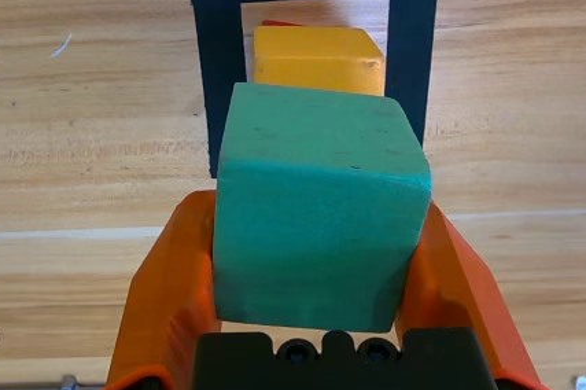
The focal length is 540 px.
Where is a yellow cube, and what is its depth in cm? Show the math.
Position in the image: (310, 56)
Edge pixels: (256, 50), (384, 63)
Size in the image = sqrt((384 - 256)^2 + (63 - 50)^2) = 129 px
Physical size: about 3.8 cm
Depth = focal length * physical size / size in the image = 540 * 3.8 / 129 = 15.9 cm
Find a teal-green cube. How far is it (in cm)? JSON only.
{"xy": [325, 173], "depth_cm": 10.3}
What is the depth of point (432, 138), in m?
0.26
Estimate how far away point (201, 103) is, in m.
0.25
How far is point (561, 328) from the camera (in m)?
0.31
